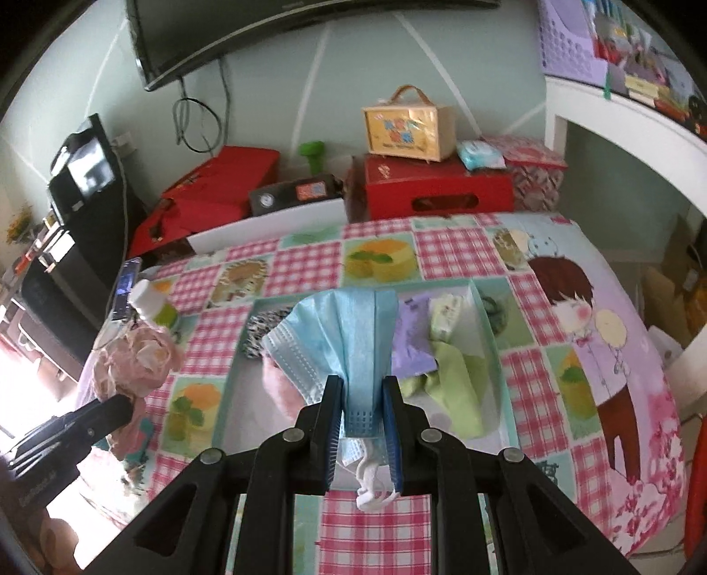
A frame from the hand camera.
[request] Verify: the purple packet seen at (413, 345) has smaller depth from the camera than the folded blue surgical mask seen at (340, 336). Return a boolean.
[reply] False
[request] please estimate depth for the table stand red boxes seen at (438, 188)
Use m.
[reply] I'd say 0.509 m.
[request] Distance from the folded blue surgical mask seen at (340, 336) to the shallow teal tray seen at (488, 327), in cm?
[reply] Close to 20.9 cm.
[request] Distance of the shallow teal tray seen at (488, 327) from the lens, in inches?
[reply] 10.5 in or so.
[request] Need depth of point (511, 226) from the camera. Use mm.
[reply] 412 mm or so.
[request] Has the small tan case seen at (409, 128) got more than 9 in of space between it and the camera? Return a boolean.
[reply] True
